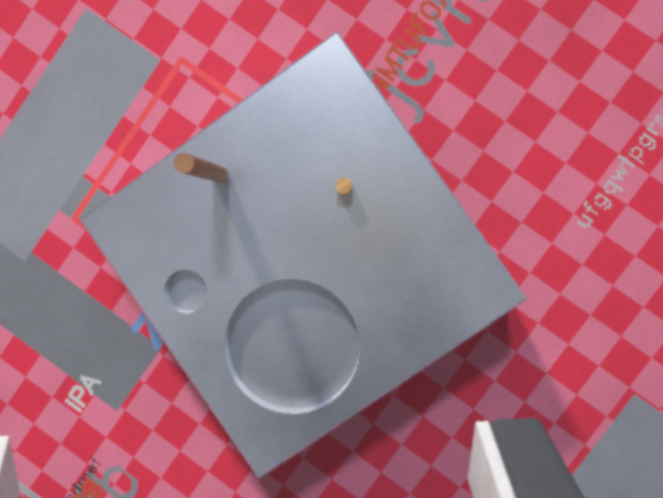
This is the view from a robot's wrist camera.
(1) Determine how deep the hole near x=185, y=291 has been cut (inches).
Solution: 0.2
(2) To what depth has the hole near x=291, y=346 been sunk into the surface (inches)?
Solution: 0.3
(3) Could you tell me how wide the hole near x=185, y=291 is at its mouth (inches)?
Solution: 0.5
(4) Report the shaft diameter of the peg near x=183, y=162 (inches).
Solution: 0.2
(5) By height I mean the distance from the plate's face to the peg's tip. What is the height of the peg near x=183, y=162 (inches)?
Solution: 2.0
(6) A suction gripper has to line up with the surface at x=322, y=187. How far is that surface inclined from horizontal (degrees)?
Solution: 0
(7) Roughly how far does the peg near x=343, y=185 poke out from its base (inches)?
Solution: 0.3
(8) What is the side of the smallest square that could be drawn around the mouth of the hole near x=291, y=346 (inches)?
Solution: 1.4
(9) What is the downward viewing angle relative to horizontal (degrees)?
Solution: 87
